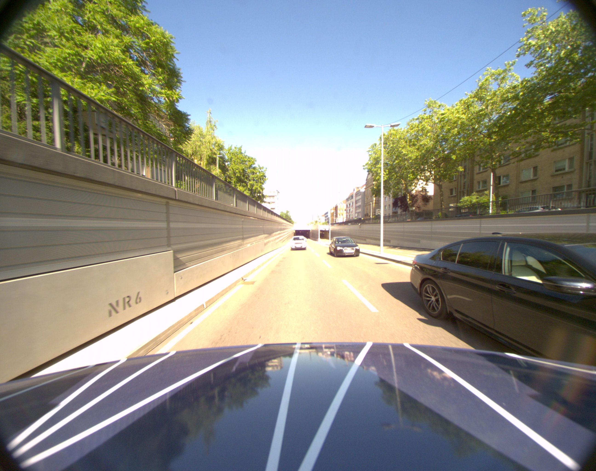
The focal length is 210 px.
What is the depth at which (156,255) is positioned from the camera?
4.10m

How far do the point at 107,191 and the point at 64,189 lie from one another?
55 cm

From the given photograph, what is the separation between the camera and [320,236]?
60193 mm

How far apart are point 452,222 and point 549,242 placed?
773 centimetres

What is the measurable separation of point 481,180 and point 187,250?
4227 cm

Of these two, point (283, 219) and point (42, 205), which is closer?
point (42, 205)

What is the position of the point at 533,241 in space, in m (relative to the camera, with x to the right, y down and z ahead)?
(14.09, 0.20, 12.57)

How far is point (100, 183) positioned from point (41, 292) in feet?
4.72

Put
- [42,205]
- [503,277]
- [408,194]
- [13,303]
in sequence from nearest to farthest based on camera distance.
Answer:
[13,303] → [42,205] → [503,277] → [408,194]

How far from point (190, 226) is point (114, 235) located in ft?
7.20

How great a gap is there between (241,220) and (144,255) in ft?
21.0

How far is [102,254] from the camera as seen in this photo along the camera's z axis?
2997 mm

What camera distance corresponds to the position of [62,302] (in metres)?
2.45

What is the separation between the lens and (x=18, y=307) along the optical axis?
2.06 metres

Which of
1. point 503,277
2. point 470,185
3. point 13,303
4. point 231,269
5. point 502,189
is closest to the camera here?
point 13,303

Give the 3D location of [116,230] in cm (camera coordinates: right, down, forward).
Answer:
(-281, -11, 323)

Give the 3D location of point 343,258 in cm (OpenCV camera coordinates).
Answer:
(312, 142, 1469)

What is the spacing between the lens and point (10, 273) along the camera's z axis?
2044mm

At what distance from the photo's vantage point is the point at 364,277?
313 inches

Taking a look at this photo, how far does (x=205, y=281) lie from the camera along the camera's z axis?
6.09 meters

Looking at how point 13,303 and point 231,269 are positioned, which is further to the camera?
point 231,269

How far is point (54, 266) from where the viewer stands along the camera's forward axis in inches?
94.3

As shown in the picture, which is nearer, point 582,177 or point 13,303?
point 13,303
